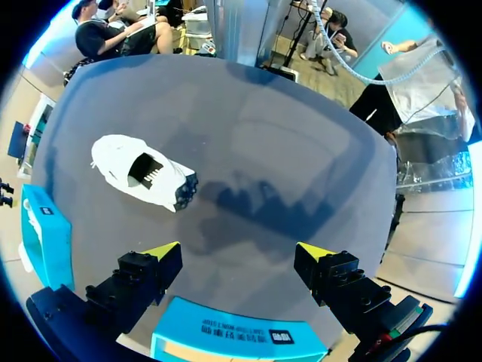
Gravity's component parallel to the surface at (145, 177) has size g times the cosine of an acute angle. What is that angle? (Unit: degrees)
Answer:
89
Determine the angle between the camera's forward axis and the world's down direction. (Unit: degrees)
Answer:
9
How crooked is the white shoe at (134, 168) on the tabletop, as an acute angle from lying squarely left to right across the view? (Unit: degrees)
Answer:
21
